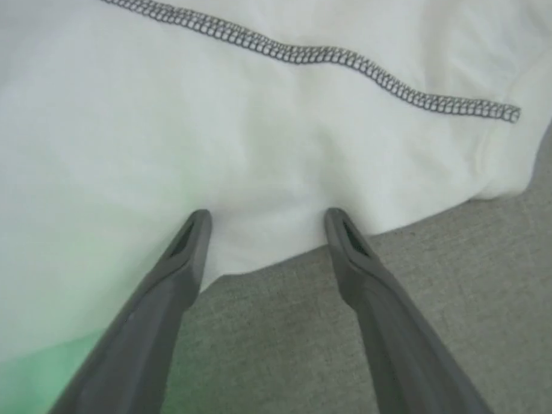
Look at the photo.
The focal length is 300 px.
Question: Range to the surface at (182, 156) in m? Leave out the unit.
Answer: 0.107

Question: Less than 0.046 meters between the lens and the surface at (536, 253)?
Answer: no

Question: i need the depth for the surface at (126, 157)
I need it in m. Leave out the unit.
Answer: 0.106

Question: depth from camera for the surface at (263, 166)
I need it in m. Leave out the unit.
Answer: 0.108

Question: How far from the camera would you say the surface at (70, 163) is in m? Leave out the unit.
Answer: 0.104

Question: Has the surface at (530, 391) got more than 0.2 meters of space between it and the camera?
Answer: no

